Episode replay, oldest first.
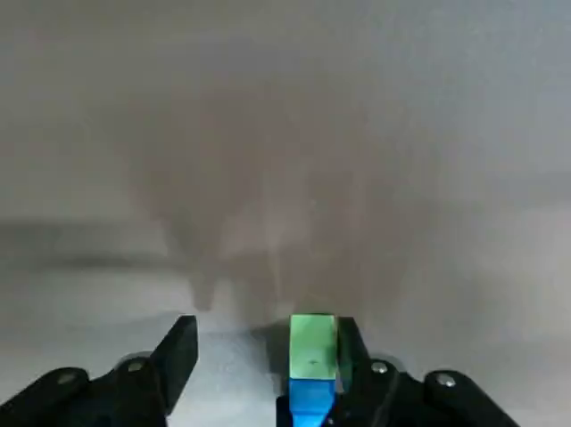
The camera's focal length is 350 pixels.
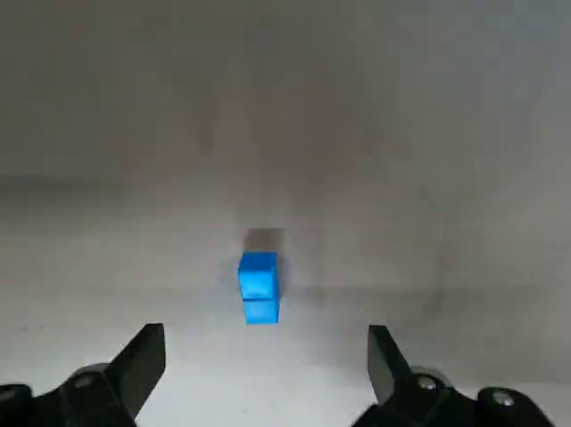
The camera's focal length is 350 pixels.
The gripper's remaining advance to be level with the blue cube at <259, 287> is 3 cm.
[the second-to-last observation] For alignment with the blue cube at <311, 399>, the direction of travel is right.
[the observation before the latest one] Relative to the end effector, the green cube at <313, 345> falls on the right.
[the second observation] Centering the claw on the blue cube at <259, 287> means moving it 1 cm to the left and 1 cm up.
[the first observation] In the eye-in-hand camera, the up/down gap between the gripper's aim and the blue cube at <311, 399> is 3 cm down.
